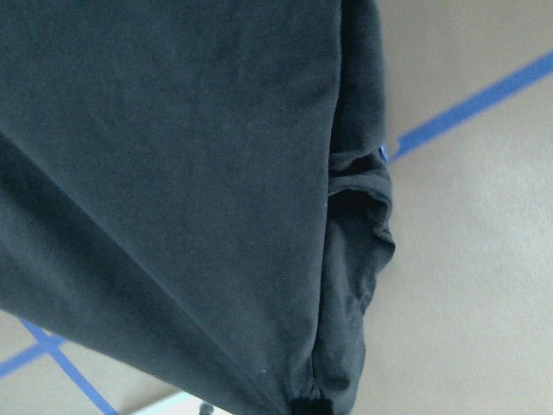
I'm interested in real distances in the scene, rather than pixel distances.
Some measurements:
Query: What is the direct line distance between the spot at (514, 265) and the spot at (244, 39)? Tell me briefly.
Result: 20.6 cm
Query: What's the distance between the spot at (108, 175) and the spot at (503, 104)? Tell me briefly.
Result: Straight line: 21.7 cm.
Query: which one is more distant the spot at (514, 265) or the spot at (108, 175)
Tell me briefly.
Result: I think the spot at (514, 265).
